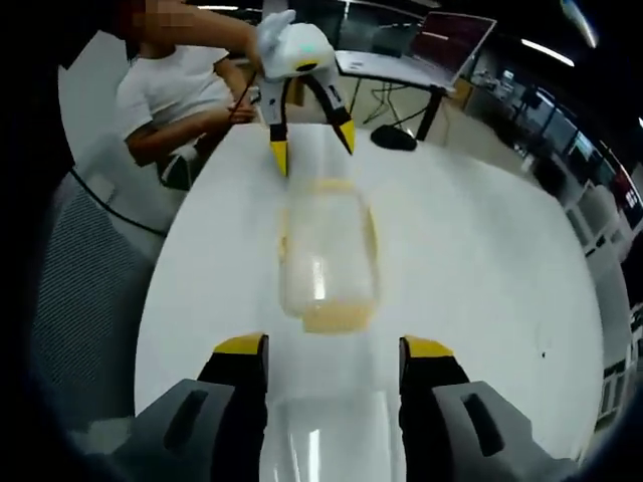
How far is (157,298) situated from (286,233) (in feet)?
0.609

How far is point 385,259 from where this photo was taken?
0.247m

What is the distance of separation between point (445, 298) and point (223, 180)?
35.7cm

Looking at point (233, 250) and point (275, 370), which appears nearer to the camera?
point (275, 370)

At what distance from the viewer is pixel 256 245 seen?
240 millimetres

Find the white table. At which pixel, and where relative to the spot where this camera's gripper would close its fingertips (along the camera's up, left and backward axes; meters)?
(482, 271), offset (0.014, -0.212, -0.125)

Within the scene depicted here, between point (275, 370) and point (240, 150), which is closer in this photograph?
point (275, 370)

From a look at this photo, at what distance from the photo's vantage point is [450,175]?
1.217 feet

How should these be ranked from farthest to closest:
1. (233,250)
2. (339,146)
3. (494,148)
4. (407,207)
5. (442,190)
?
(494,148) → (339,146) → (442,190) → (407,207) → (233,250)

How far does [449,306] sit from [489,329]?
7.7 centimetres

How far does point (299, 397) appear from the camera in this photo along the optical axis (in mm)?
158

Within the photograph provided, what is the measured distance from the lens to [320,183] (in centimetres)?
30.6

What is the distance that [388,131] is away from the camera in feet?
1.248

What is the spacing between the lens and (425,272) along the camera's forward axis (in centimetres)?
24.3

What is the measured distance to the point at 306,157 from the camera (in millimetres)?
341

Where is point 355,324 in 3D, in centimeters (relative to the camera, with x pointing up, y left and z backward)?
(-8.2, -2.5, -20.2)

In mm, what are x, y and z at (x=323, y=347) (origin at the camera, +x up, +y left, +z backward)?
(-100, 7, -187)

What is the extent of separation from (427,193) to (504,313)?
0.232 meters
